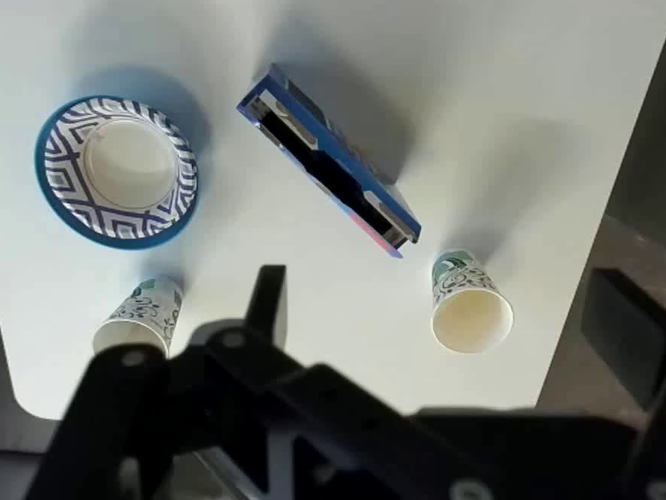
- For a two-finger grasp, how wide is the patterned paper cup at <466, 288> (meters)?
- Just about 0.081 m.
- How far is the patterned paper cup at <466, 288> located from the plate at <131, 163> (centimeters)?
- About 39.2 cm, straight-line.
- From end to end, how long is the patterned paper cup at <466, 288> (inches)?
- 4.7 in.
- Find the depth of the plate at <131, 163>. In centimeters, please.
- I'd say 61.0 cm.
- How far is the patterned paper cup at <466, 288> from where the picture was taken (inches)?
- 23.9 in, roughly.
